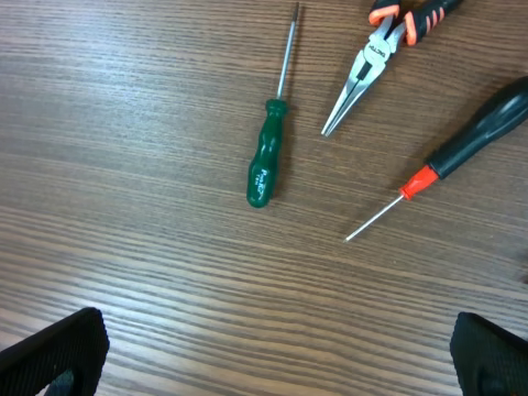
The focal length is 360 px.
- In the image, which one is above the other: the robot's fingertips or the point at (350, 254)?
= the point at (350, 254)
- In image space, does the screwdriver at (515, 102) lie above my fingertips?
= yes
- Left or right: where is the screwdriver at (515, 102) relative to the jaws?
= right
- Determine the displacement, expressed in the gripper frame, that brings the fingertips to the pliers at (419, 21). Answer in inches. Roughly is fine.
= 3 right; 3 up; 6 forward
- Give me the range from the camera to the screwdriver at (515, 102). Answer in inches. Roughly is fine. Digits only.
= 8
